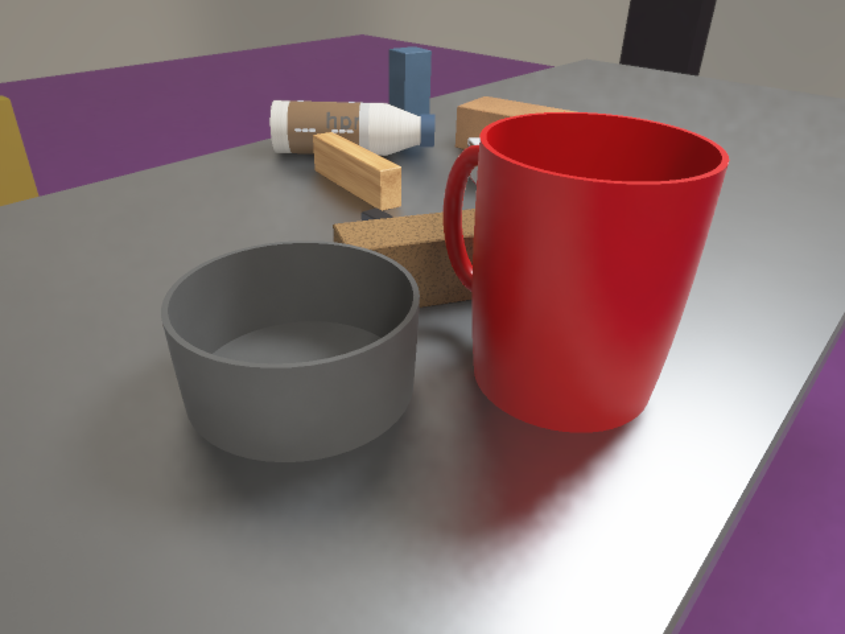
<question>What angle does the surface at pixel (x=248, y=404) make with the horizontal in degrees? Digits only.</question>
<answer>88</answer>
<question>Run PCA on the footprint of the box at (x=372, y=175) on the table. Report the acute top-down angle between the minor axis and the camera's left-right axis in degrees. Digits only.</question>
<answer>36</answer>
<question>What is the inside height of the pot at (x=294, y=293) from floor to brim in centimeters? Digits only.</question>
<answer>4.6</answer>
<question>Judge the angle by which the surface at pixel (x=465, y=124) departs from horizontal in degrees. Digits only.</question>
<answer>90</answer>
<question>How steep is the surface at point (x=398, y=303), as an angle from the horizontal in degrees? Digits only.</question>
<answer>88</answer>
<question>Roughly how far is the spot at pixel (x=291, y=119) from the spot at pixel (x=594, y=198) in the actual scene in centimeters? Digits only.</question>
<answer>42.0</answer>
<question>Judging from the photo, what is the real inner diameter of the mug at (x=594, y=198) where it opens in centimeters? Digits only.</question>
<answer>9.2</answer>
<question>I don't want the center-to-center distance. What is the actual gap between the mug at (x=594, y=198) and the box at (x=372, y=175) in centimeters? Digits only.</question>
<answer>15.2</answer>
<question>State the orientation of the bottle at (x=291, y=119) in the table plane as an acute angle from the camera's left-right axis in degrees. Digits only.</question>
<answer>0</answer>
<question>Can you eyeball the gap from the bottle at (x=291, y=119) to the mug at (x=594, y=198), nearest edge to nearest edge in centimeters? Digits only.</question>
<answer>26.8</answer>
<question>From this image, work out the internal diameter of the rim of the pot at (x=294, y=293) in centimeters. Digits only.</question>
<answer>10.6</answer>
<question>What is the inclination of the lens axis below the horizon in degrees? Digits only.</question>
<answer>32</answer>
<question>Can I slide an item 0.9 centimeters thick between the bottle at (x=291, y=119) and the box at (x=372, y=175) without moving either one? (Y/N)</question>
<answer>Y</answer>
